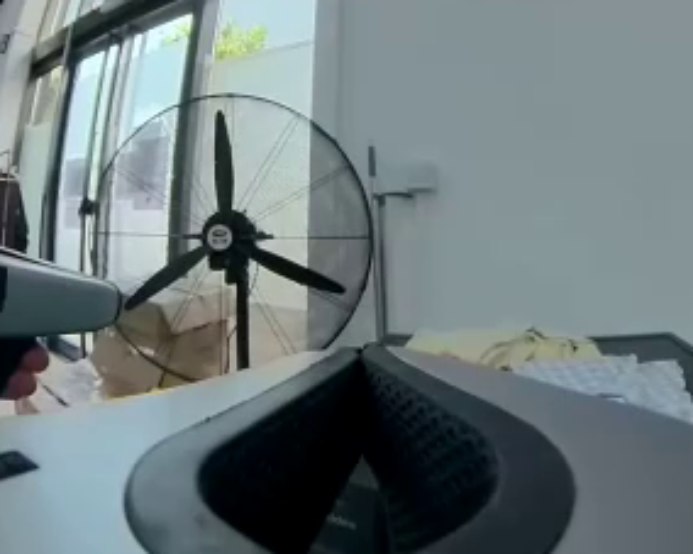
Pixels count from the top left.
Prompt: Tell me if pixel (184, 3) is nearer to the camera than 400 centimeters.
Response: yes

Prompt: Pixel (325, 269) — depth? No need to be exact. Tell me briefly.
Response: Its depth is about 101 centimeters.

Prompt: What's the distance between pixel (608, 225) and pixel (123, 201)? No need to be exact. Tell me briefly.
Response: Roughly 232 centimeters in a straight line.

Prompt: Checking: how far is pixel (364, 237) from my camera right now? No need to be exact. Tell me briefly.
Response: About 96 centimeters.

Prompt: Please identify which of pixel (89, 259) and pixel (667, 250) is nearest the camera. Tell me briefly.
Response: That's pixel (667, 250).

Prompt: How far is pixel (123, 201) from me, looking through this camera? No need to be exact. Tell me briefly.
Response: Its depth is about 198 centimeters.

